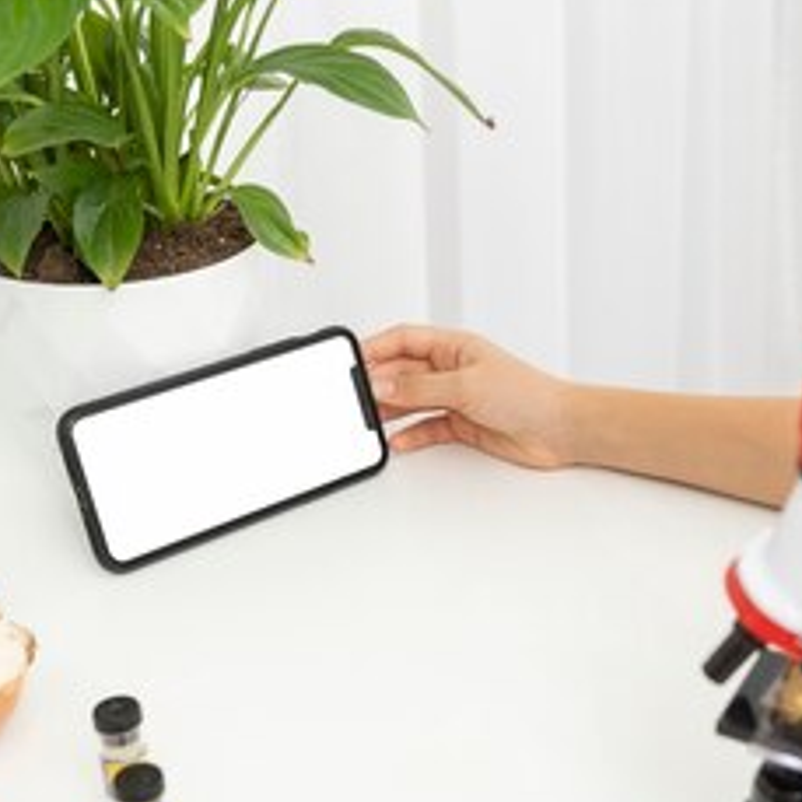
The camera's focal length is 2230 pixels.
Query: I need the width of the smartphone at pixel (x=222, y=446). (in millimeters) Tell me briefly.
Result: Maybe 67 millimeters.
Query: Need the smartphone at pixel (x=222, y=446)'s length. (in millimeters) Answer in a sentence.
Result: I'd guess 131 millimeters.
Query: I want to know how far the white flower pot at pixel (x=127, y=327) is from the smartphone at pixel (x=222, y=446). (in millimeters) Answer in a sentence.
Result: The distance is about 65 millimeters.
